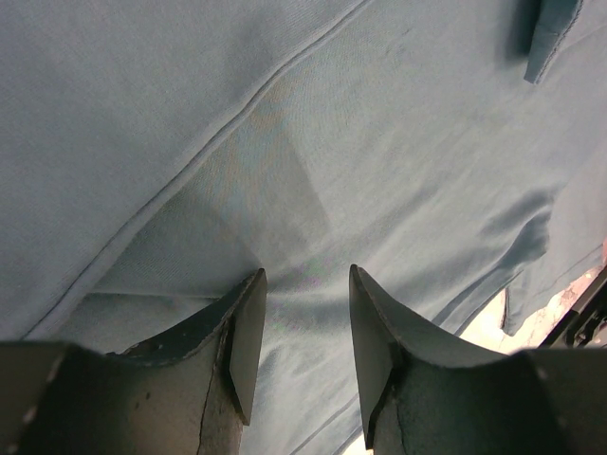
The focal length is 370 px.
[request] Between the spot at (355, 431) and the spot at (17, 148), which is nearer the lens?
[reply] the spot at (17, 148)
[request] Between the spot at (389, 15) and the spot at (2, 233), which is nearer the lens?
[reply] the spot at (2, 233)
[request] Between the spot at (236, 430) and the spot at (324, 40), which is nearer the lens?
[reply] the spot at (236, 430)
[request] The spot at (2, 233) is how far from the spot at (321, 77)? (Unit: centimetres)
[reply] 11 centimeters
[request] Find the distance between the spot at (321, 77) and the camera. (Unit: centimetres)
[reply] 13 centimeters
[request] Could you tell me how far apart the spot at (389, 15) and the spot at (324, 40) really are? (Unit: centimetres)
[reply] 3 centimeters
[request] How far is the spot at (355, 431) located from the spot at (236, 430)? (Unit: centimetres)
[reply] 19 centimeters
